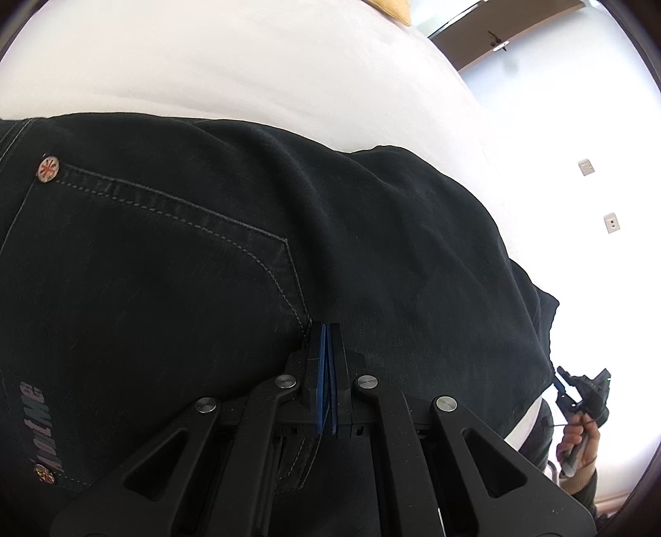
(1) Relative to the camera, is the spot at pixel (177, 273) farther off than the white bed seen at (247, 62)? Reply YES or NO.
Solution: NO
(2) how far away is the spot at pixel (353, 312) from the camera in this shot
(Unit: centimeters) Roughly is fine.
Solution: 13 cm
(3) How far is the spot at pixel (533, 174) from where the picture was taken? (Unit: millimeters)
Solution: 1038 mm
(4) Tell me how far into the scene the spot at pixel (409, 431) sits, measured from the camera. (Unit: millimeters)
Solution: 55 mm
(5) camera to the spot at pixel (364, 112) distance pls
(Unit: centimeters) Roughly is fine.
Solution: 24 cm
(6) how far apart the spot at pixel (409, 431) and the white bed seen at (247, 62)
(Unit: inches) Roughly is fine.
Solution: 11 in
